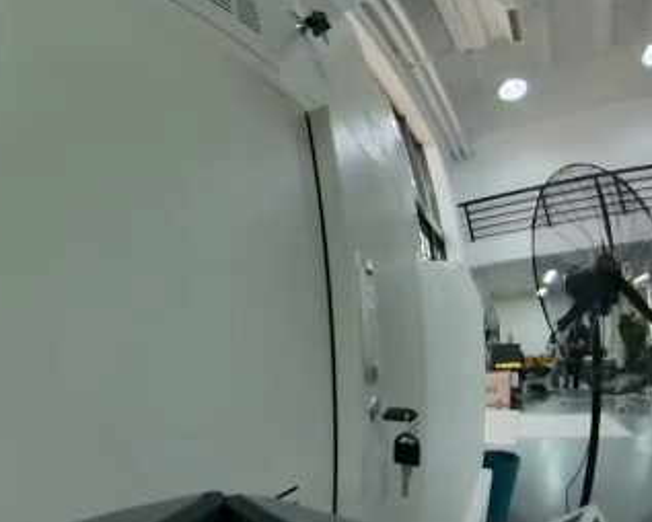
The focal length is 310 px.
the surface at (103, 196) depth: 0.113m.
range to the surface at (342, 504): 0.205m.
the surface at (360, 407) range from camera: 0.229m.
depth of the surface at (112, 483): 0.079m.
which farther the surface at (159, 305) or the surface at (317, 241): The surface at (317, 241).
the surface at (196, 212) depth from viewpoint: 0.157m.
distance between the surface at (103, 196) and the surface at (112, 483): 0.123m.
